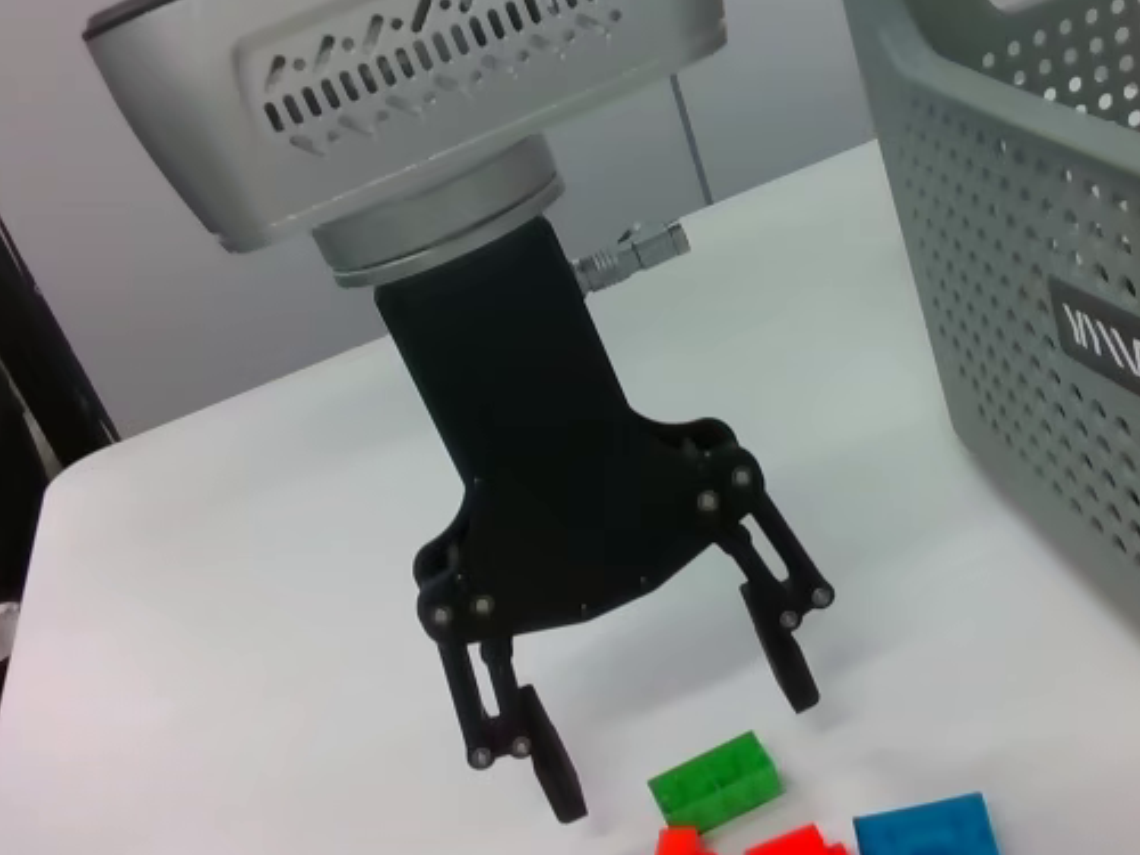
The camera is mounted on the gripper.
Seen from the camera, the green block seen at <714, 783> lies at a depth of 14 inches.
